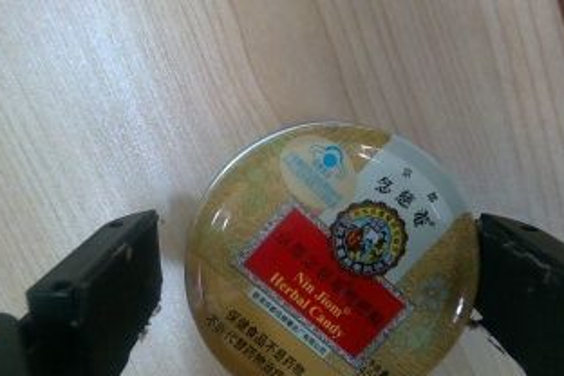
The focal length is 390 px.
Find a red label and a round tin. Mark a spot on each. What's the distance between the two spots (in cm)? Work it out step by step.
Red label: at (347, 304), depth ≈ 9.5 cm
Round tin: at (331, 264), depth ≈ 9.3 cm
Offset across the image ≈ 1.1 cm
Depth offset = 9.5 - 9.3 = 0.2 cm
Straight-line distance = √(offset across the image² + depth offset²) = √(1.1² + 0.2²) = 1.1 cm
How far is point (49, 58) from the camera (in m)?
0.104
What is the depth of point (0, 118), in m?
0.107
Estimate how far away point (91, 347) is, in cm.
6.5
